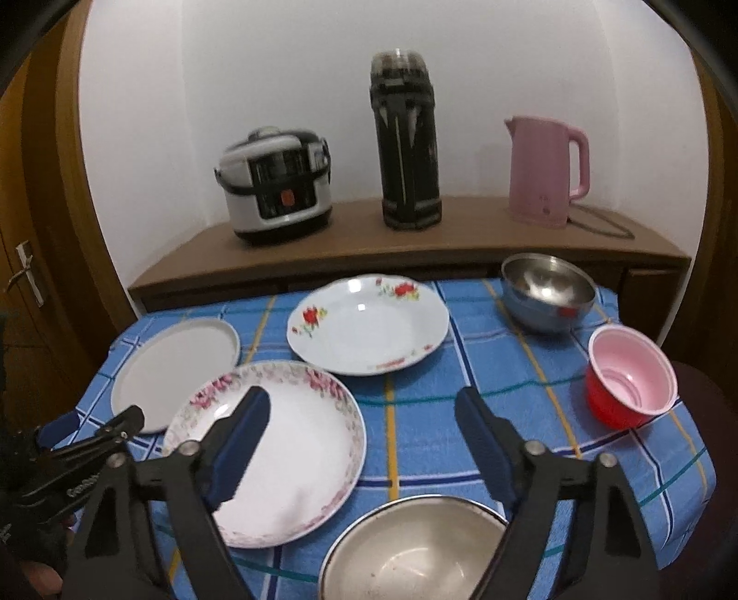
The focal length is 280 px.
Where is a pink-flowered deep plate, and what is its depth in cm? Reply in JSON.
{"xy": [295, 456], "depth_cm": 20.2}
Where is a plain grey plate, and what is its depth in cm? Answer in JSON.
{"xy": [172, 371], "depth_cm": 29.8}
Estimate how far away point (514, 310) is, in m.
0.289
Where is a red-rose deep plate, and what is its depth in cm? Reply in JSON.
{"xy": [369, 323], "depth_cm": 33.7}
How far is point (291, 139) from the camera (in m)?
0.400
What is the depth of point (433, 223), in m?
0.481
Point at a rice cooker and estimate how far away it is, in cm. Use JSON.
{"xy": [276, 184], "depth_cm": 42.4}
